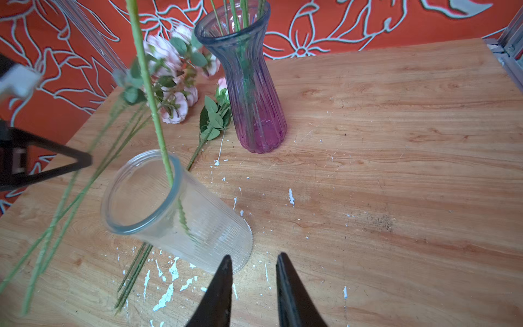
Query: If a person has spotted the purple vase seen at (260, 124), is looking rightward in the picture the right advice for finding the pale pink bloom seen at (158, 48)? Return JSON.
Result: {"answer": "no"}
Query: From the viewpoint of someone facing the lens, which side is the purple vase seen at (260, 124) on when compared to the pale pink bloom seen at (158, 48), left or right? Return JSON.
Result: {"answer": "left"}
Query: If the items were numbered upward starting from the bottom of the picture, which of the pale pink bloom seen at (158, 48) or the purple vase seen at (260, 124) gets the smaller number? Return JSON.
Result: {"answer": "the purple vase"}
